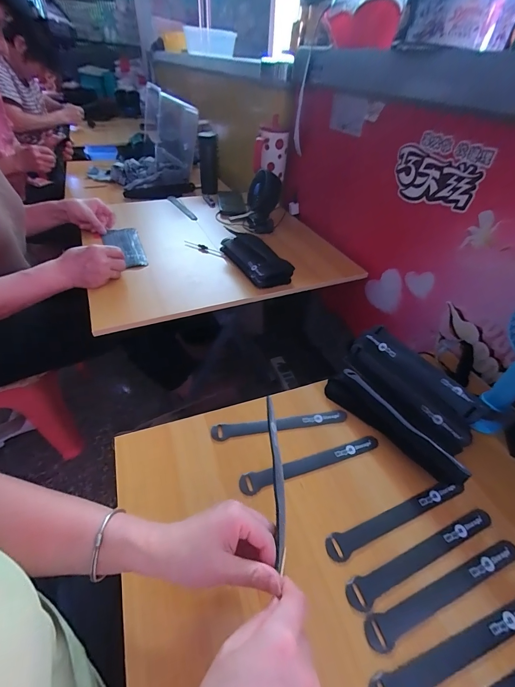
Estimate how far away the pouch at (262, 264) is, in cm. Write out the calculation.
Edges: (228, 238), (285, 285)
Physical span ~ 16.6 cm
Span in the image = sqrt((285 - 228)**2 + (285 - 238)**2) = 74 px
Focal length ~ 310 px
Distance = focal length * physical span / span in the image = 310 * 16.6 / 74 = 69.5 cm
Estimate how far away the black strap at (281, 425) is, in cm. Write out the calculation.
Edges: (210, 434), (345, 413)
Physical span ~ 19.6 cm
Span in the image = sqrt((345 - 210)**2 + (434 - 413)**2) = 137 px
Distance = focal length * physical span / span in the image = 310 * 19.6 / 137 = 44.4 cm
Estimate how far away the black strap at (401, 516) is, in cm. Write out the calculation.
Edges: (330, 558), (455, 484)
Physical span ~ 17.3 cm
Span in the image = sqrt((455 - 330)**2 + (558 - 484)**2) = 145 px
Distance = focal length * physical span / span in the image = 310 * 17.3 / 145 = 37.0 cm
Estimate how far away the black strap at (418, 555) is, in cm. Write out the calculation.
Edges: (349, 603), (481, 509)
Physical span ~ 17.8 cm
Span in the image = sqrt((481 - 349)**2 + (603 - 509)**2) = 162 px
Distance = focal length * physical span / span in the image = 310 * 17.8 / 162 = 34.1 cm
